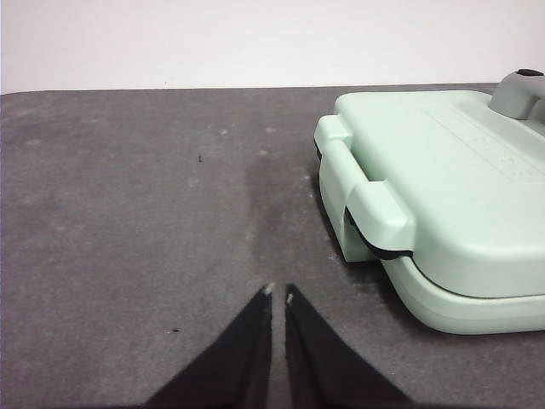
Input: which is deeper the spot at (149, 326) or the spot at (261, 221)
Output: spot at (261, 221)
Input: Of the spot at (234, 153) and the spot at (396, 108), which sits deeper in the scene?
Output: spot at (234, 153)
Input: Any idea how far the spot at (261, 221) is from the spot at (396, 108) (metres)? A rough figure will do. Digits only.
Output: 0.16
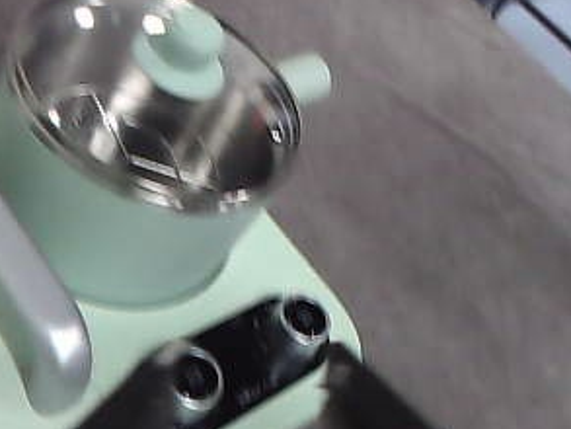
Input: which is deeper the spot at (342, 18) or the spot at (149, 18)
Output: spot at (342, 18)
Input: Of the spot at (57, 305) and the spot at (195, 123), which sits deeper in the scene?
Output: spot at (195, 123)
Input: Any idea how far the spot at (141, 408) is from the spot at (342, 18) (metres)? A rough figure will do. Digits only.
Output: 0.81
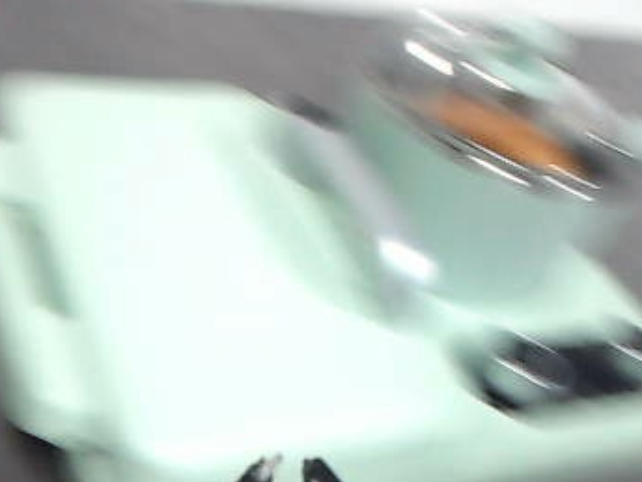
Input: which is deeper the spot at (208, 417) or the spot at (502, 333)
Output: spot at (502, 333)
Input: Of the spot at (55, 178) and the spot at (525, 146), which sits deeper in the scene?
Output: spot at (525, 146)
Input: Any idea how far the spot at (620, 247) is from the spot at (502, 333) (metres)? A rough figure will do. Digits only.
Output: 0.28
